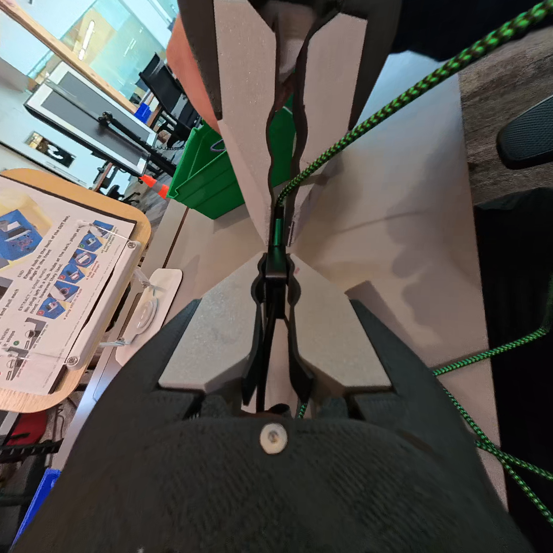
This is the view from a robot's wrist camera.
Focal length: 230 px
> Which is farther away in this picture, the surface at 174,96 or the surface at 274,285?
Farther: the surface at 174,96
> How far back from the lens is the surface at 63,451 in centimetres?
That's 51.7cm.
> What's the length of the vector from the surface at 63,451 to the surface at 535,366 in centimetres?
It's about 84.7cm.
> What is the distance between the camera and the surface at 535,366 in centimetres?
Close to 24.2cm.
